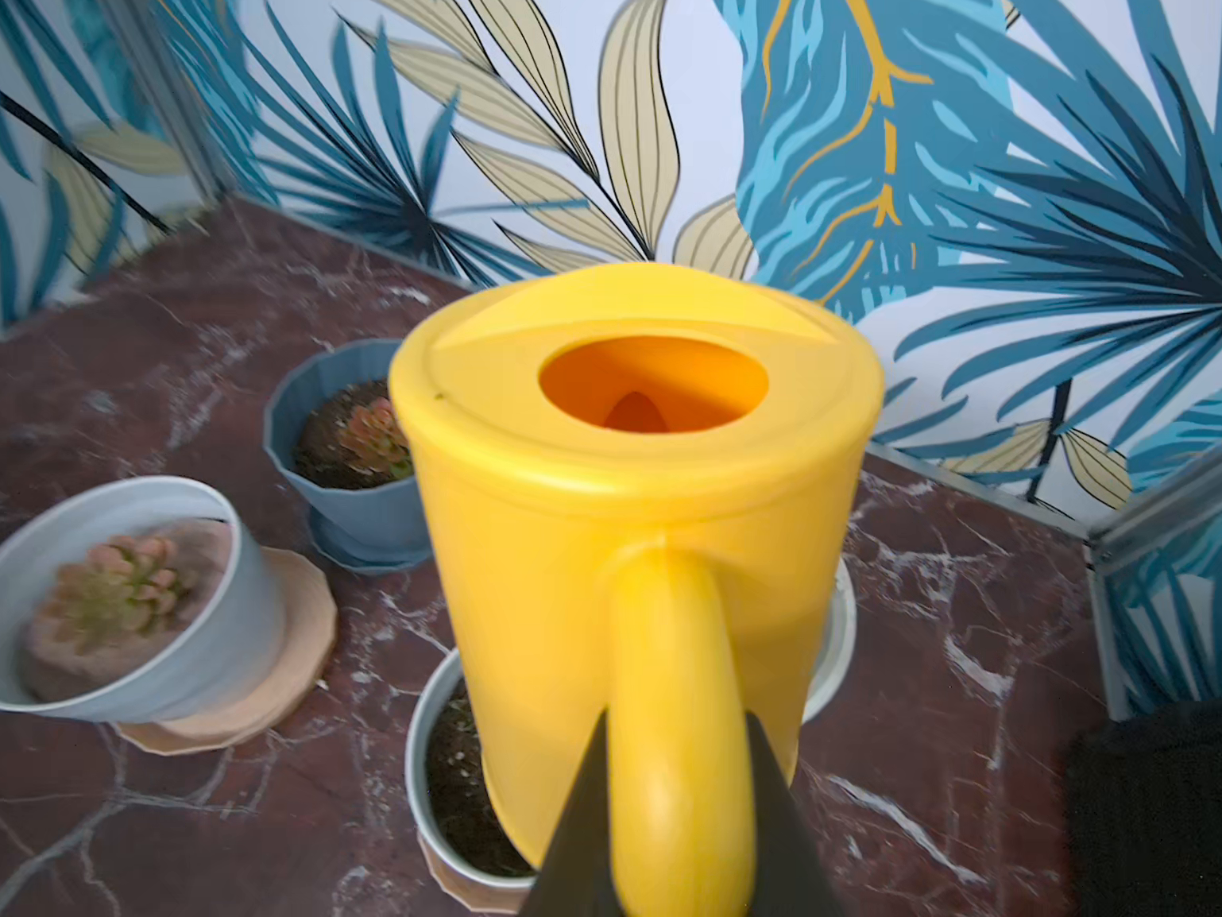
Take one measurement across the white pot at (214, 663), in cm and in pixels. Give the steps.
Real size ≈ 13.5 cm
Edge pixels: (82, 493), (134, 721)
Apparent size = √((134 − 82)² + (721 − 493)²) = 234 px
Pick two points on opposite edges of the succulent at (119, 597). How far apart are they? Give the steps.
Real size ≈ 5.5 cm
Edge pixels: (91, 548), (141, 634)
Apparent size = √((141 − 91)² + (634 − 548)²) = 99 px
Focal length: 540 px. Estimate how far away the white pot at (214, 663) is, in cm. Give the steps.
Depth = focal length × real size ÷ apparent size = 540 × 13.5 ÷ 234 = 31.2 cm
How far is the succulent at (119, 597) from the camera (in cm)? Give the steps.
Depth = focal length × real size ÷ apparent size = 540 × 5.5 ÷ 99 = 30.0 cm
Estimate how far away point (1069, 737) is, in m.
0.474
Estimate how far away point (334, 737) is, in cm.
37.9
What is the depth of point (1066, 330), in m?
0.500
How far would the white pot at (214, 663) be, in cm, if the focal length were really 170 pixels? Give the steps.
Depth = focal length × real size ÷ apparent size = 170 × 13.5 ÷ 234 = 9.8 cm
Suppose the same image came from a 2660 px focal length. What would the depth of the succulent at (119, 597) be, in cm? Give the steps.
Depth = focal length × real size ÷ apparent size = 2660 × 5.5 ÷ 99 = 147.8 cm
